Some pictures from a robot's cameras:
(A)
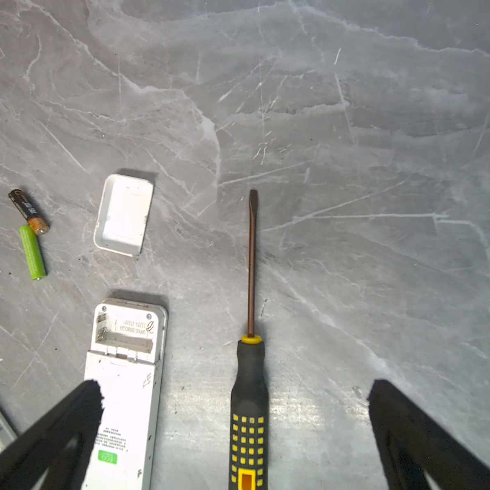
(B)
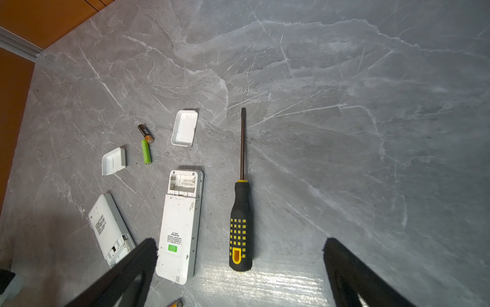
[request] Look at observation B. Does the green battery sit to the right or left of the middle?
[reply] left
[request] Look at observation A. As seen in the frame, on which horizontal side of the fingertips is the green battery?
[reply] left
